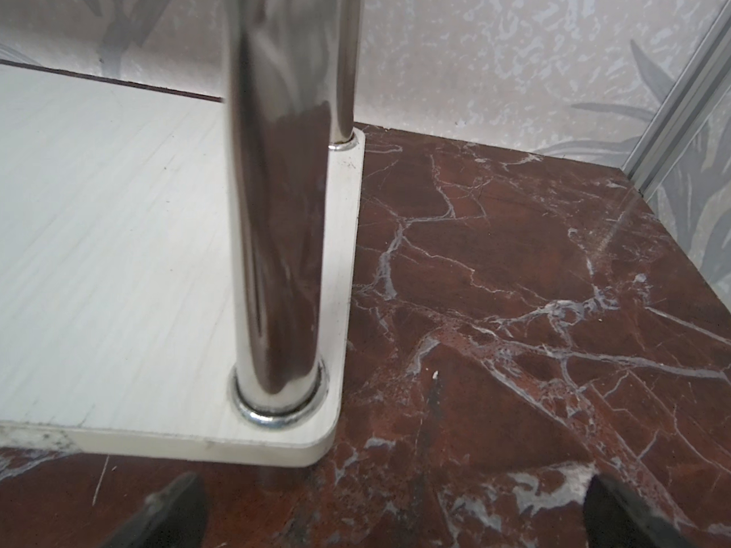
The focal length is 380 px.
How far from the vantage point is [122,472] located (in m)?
0.166

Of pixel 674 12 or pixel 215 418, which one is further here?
pixel 674 12

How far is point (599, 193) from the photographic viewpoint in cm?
37.8

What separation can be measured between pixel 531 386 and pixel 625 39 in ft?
1.202

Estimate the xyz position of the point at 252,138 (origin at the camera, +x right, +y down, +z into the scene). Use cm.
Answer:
(-1.7, -1.9, 5.9)

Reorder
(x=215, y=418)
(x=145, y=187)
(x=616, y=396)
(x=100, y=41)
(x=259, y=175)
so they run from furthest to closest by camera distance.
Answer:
1. (x=100, y=41)
2. (x=616, y=396)
3. (x=145, y=187)
4. (x=215, y=418)
5. (x=259, y=175)

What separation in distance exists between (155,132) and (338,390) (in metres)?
0.175

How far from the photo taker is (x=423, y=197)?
0.330 meters

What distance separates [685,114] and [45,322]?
0.543 meters

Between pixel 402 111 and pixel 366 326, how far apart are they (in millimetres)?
289

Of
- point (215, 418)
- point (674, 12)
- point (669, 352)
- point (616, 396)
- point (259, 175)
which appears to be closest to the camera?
point (259, 175)

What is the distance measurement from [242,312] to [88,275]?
92 millimetres

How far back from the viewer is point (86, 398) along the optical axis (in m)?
0.119

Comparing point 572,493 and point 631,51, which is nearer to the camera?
point 572,493

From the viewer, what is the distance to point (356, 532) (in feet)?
0.523

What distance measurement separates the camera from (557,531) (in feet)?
0.548

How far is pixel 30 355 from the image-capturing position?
12.5 centimetres

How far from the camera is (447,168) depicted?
1.206 feet

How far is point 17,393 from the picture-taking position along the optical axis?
0.117m

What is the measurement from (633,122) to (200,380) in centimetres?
50.6

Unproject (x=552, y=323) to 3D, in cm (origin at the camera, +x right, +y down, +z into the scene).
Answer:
(12.6, 3.1, 25.0)

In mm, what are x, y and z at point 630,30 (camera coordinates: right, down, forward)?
(267, -229, 368)

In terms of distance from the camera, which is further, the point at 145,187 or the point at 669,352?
the point at 669,352
